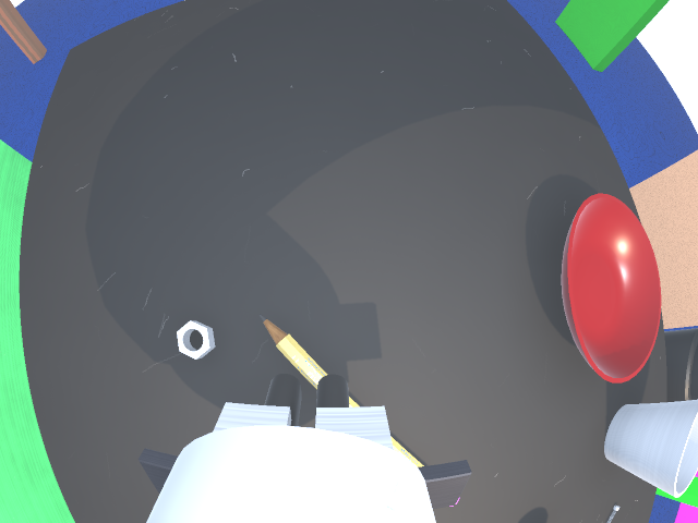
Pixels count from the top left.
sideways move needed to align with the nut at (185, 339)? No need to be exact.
Left: 0.06 m

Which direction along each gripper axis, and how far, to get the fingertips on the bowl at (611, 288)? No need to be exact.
Right: 0.21 m, then up: 0.03 m, then forward: 0.04 m

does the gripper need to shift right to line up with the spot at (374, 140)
Yep

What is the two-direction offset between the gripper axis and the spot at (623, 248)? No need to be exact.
Right: 0.22 m, then up: 0.05 m

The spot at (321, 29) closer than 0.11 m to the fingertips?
Nope

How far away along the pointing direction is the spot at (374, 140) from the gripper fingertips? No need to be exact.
0.07 m

